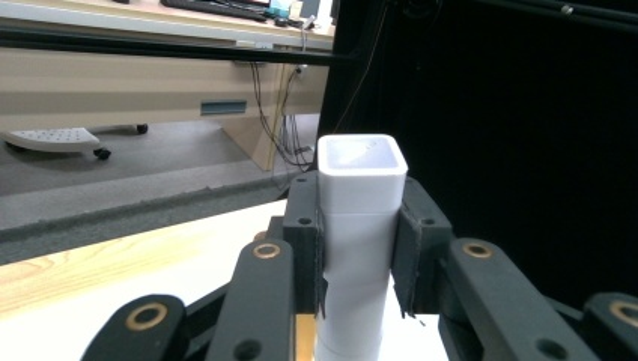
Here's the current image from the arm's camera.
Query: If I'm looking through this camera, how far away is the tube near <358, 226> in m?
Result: approx. 0.09 m
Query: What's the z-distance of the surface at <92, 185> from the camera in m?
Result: approx. 1.43 m
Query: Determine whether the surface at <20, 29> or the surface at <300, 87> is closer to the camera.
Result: the surface at <20, 29>
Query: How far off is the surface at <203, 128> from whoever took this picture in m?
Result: approx. 2.13 m
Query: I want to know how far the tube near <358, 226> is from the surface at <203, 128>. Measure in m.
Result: approx. 2.21 m
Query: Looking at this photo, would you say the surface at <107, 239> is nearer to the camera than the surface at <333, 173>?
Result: no
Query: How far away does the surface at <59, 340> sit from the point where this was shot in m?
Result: approx. 0.29 m
